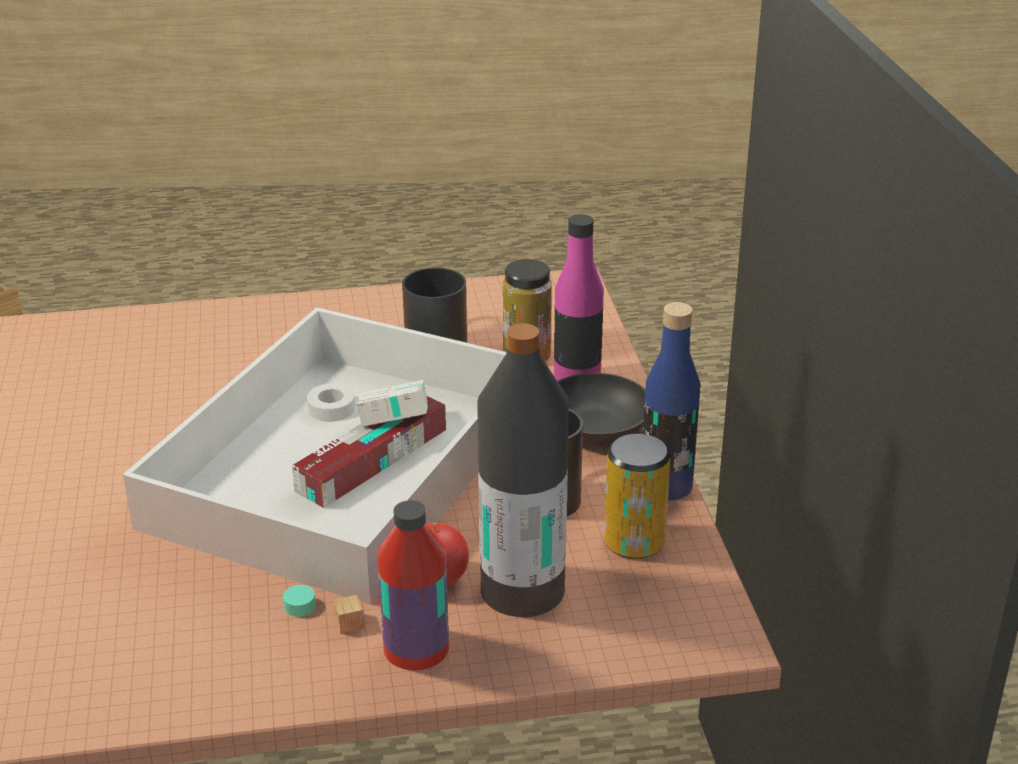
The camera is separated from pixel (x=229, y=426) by 1.7 m.
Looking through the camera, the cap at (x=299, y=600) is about 1.5 m away.
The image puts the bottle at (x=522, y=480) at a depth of 1.4 m.
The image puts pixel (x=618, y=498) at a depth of 1.5 m.
